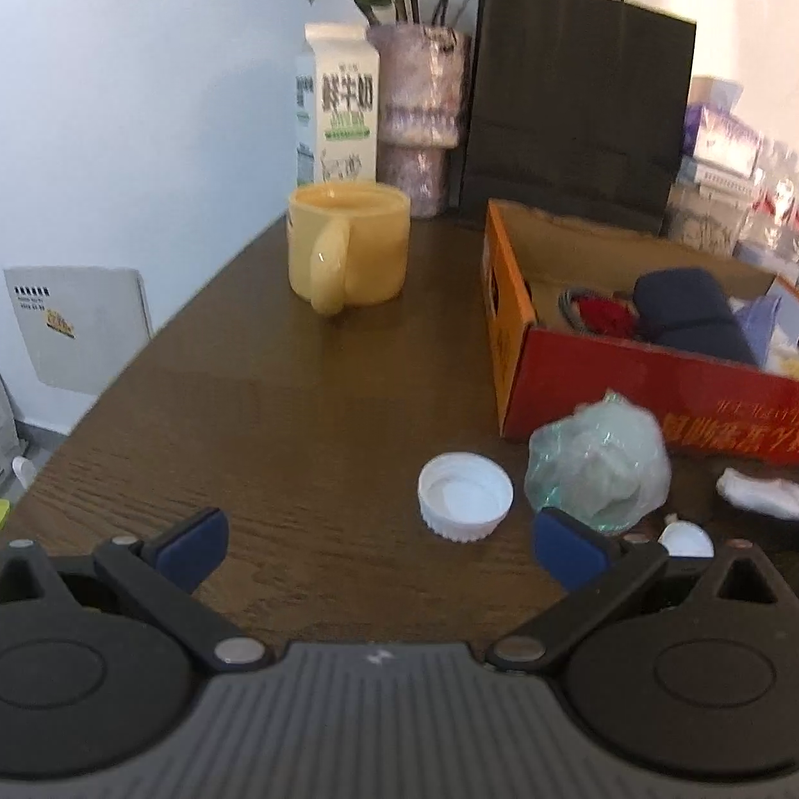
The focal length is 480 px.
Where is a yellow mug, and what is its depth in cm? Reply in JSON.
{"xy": [351, 227], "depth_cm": 31.9}
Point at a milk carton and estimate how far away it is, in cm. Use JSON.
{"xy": [337, 68], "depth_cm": 41.0}
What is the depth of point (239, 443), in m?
0.241
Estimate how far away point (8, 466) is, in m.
1.097
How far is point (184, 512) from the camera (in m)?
0.203
